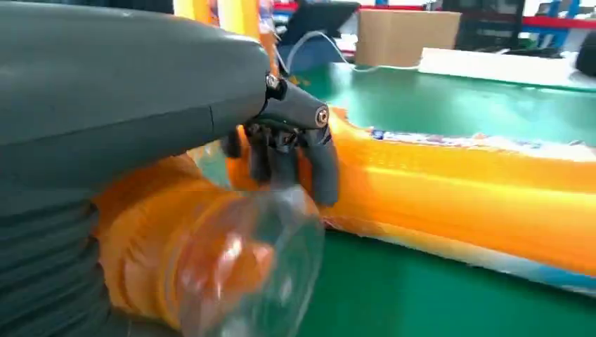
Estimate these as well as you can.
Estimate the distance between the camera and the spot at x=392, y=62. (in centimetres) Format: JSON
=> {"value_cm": 65.5}
